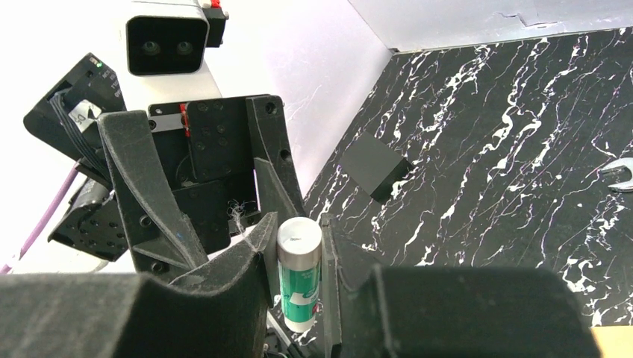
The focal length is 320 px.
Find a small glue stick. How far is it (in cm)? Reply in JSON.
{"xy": [299, 230], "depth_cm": 13.5}
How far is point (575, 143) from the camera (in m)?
0.44
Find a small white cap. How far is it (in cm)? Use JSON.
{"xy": [299, 327], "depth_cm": 17.1}
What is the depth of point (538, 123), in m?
0.49
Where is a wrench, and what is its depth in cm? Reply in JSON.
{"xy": [618, 188], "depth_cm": 38.0}
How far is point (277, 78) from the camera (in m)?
0.77
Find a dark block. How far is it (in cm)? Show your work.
Location: (376, 167)
Edge pixels: (359, 185), (388, 147)
Apparent size = sqrt((388 - 359)^2 + (185 - 147)^2) = 48 px
Real size: about 9.8 cm
Depth = focal length * real size / apparent size = 320 * 9.8 / 48 = 65.3 cm
